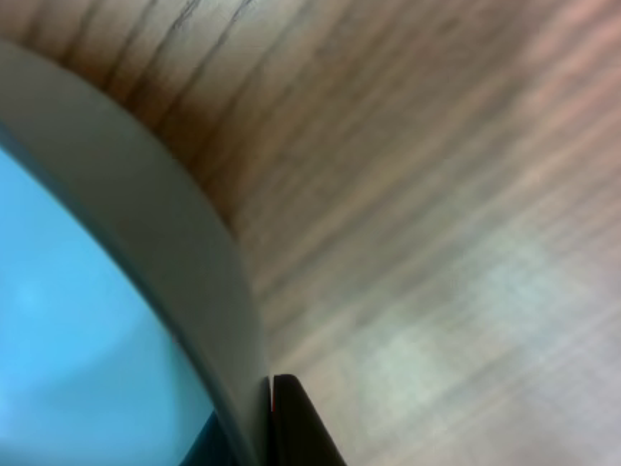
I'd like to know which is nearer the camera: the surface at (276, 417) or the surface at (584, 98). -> the surface at (276, 417)
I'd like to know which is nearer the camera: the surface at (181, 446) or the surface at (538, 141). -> the surface at (538, 141)
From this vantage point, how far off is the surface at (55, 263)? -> 13.9 centimeters
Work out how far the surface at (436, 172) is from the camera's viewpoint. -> 13.2 centimeters
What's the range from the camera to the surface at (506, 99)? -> 12.5 centimeters
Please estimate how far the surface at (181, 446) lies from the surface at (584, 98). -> 15.5 centimeters
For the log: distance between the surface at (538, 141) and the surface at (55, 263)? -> 14.5 centimeters
